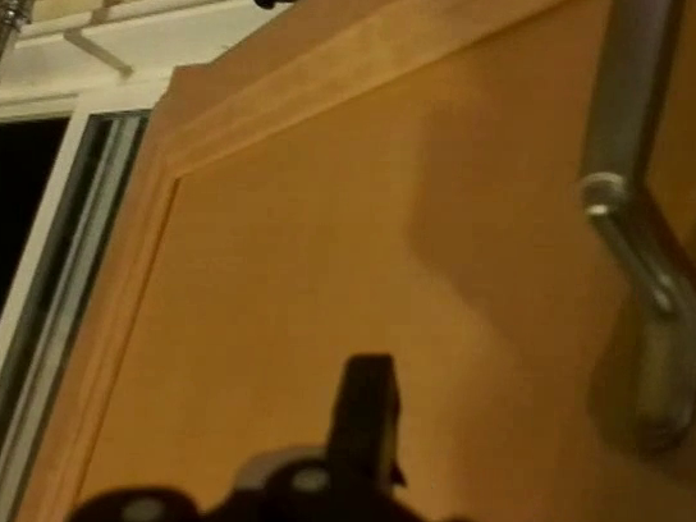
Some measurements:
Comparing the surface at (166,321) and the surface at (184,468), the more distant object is the surface at (166,321).
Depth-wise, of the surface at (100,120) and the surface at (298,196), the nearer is the surface at (298,196).
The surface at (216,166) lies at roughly 0.46 metres from the camera.
